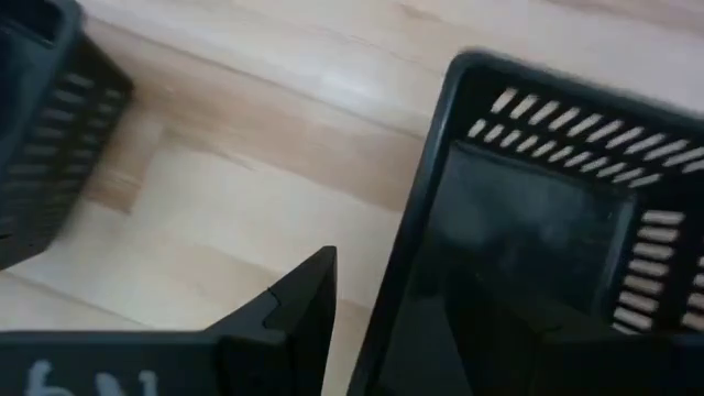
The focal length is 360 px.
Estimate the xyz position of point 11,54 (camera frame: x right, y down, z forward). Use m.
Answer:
(-0.164, -0.069, 0.169)

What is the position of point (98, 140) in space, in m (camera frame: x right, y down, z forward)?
(-0.113, -0.026, 0.156)

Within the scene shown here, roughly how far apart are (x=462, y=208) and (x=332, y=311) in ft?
0.287

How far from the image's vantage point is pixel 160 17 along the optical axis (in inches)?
6.73

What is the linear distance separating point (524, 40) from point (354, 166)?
10.1cm

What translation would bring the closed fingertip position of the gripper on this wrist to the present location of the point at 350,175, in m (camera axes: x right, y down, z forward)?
(-0.012, -0.030, 0.058)

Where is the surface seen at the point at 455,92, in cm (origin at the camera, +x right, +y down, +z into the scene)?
(2.9, -3.1, 10.2)

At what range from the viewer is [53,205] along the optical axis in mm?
149

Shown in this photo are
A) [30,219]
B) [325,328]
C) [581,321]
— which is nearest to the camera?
[581,321]

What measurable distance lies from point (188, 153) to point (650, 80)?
22.0 cm

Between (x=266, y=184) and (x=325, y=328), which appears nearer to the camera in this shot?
(x=325, y=328)

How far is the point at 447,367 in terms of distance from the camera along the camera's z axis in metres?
0.162

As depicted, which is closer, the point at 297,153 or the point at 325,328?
the point at 325,328

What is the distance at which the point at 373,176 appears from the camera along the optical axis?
16.7 cm

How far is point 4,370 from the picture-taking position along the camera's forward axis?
36 millimetres

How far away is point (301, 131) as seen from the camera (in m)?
0.167

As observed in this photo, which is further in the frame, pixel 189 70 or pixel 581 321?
pixel 189 70

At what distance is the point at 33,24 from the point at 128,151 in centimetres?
6.5

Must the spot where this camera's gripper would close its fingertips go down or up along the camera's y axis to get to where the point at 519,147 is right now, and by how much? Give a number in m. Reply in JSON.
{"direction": "up", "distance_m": 0.040}

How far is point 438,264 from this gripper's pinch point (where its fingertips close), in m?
0.062

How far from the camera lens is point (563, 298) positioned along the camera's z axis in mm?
162

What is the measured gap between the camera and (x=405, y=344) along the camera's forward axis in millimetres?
163

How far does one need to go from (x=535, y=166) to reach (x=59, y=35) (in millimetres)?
187

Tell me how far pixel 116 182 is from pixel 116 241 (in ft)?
0.092

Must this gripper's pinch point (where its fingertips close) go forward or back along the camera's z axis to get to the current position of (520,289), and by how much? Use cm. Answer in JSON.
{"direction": "back", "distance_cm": 3.6}

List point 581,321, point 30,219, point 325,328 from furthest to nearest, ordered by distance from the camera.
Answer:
point 30,219 → point 325,328 → point 581,321

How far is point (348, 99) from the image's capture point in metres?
0.169
